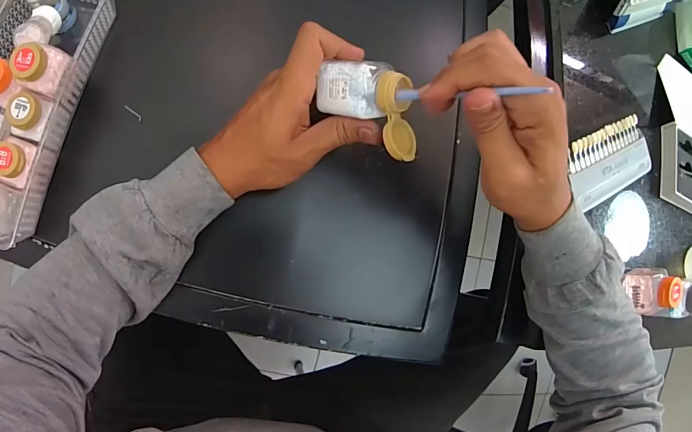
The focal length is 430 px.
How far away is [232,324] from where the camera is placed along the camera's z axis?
1.203 ft

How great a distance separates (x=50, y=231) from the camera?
0.34 m

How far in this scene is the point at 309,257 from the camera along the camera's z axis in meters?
0.39

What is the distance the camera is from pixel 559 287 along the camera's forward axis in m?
0.30

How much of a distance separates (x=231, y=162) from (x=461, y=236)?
0.24 metres

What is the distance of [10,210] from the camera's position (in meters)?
0.27

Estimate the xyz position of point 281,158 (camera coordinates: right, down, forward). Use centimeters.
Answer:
(-4.7, -4.1, 30.5)

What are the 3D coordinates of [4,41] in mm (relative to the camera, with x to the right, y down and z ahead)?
(-324, -160, 287)

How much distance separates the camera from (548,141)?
0.781 feet

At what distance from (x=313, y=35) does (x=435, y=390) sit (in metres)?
0.49

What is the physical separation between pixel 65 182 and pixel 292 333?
26.6 cm

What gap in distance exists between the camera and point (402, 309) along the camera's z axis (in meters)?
0.41

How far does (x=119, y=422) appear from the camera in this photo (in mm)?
430

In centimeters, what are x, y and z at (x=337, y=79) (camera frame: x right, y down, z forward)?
(-0.5, -9.6, 29.2)

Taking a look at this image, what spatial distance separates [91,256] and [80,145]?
152mm

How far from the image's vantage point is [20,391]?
0.702 ft
